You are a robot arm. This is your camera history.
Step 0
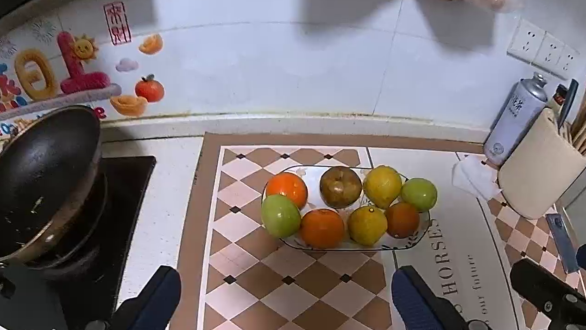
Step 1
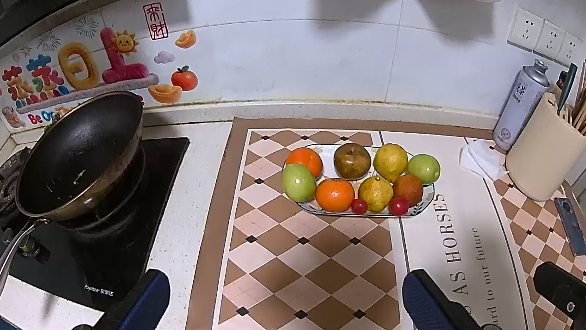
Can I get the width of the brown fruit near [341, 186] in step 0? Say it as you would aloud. Seven centimetres
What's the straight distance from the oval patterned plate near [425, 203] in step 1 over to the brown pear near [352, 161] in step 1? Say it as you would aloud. Fifteen centimetres
